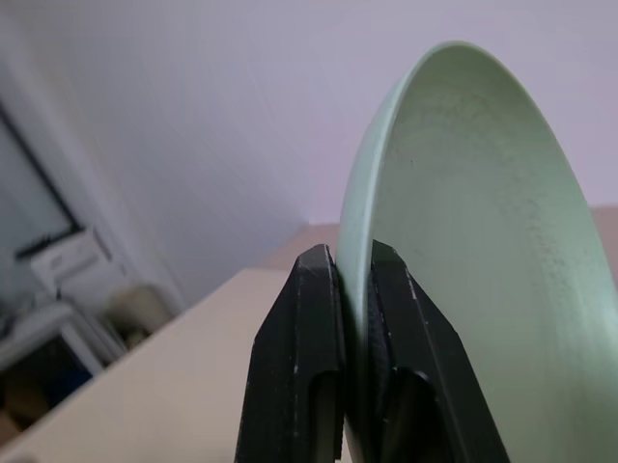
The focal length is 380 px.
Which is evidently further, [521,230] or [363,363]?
[521,230]

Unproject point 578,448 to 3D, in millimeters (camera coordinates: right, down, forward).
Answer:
(110, 87, 151)

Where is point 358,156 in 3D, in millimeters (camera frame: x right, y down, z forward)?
(13, -18, 91)

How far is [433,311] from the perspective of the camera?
65 millimetres

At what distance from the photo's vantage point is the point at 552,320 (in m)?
0.181

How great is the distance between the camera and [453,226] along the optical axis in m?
0.149

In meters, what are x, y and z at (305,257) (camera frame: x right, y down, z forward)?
(0.000, 0.005, 0.078)

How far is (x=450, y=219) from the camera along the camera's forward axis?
148 mm

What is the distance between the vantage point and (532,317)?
0.580ft

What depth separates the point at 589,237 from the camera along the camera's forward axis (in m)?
0.186

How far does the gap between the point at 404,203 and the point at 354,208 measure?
5.2 cm

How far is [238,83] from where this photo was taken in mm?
822

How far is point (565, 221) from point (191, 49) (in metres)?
0.859

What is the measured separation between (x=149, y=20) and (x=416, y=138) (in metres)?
0.952

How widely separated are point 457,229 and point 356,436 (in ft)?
0.347

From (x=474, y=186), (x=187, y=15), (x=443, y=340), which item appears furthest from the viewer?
(x=187, y=15)

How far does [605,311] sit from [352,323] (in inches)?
6.80

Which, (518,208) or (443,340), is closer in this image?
(443,340)

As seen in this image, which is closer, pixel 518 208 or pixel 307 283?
pixel 307 283

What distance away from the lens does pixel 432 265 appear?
0.440 feet

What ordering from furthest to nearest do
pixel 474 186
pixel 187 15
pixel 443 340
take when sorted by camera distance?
pixel 187 15 → pixel 474 186 → pixel 443 340

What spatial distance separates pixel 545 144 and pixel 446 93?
7.4 cm

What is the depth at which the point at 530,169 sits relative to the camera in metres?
0.180
